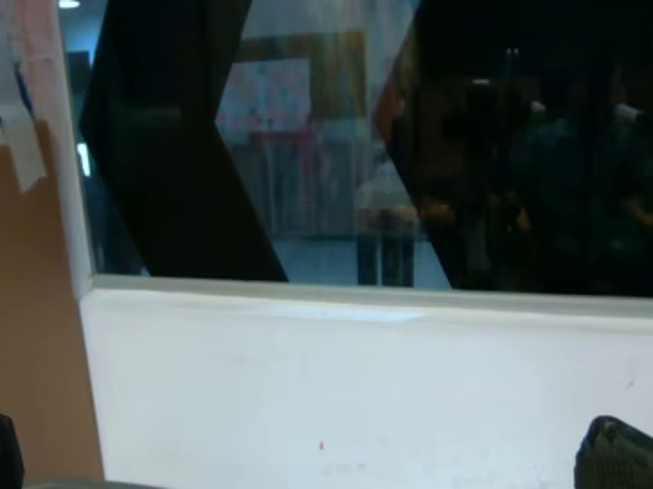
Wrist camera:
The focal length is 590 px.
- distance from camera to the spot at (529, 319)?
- 66.9 cm
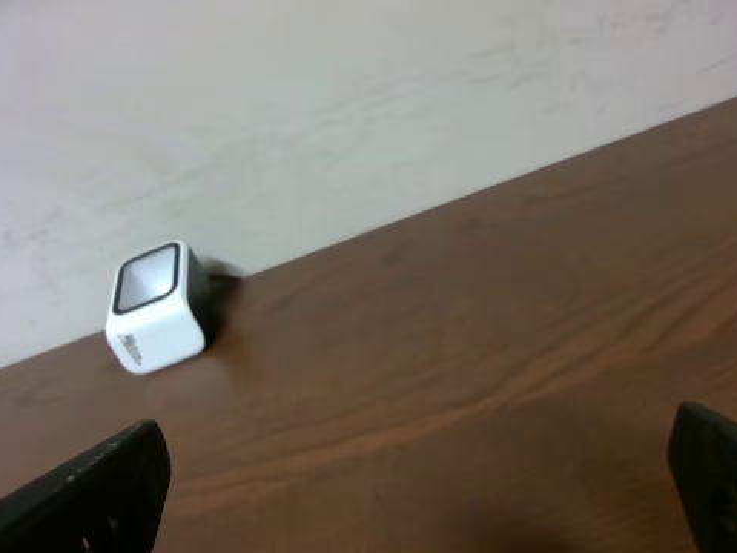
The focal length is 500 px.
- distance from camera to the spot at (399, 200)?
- 60.0 cm
